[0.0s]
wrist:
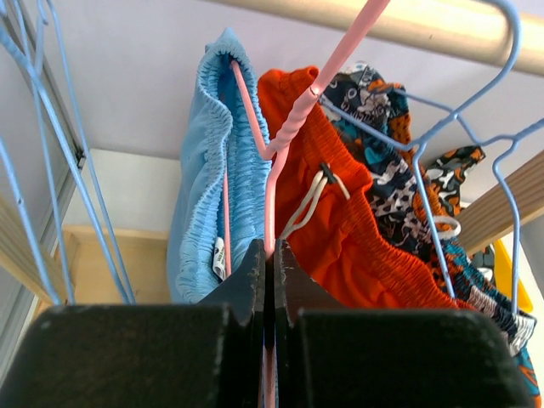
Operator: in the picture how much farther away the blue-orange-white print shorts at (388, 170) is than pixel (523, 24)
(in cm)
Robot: 20.6 cm
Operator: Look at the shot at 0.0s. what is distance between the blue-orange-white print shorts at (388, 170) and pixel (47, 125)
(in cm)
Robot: 60.3 cm
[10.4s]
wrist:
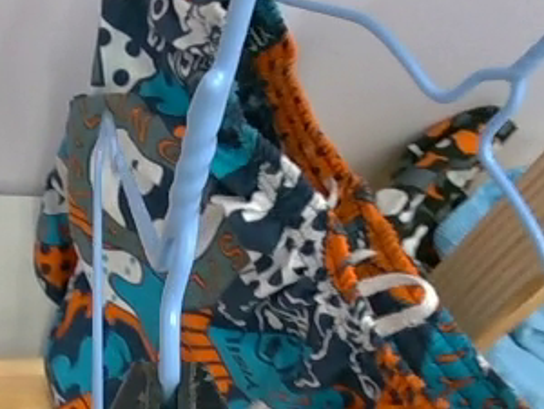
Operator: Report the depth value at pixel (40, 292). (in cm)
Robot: 66.8 cm
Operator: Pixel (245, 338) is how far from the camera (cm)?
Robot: 38.8 cm
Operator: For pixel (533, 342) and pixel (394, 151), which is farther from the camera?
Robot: pixel (394, 151)
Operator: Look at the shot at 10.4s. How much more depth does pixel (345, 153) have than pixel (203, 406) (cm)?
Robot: 65.1 cm
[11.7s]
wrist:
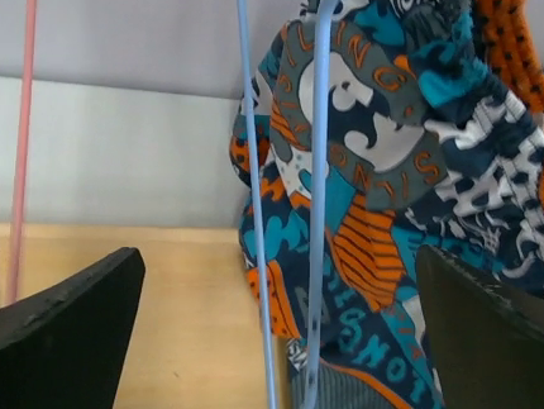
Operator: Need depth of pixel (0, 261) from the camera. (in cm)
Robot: 52.4 cm
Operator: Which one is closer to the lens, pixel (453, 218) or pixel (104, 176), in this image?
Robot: pixel (453, 218)
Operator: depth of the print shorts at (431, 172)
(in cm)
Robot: 27.7 cm
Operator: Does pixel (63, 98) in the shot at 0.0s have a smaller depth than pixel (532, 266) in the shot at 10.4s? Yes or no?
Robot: no
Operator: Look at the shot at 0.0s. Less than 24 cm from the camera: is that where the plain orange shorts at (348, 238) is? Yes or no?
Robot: no
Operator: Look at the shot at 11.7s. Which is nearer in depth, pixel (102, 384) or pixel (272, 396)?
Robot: pixel (102, 384)
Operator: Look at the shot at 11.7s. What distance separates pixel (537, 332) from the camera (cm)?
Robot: 8.2 cm
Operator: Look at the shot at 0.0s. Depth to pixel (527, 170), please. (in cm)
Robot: 32.0 cm
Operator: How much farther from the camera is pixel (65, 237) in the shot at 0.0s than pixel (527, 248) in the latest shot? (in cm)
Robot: 32.6 cm
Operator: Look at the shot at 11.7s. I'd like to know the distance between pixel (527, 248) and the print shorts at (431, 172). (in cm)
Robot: 6.6 cm
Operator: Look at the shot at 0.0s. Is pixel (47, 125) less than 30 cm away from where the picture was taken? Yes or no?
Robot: no
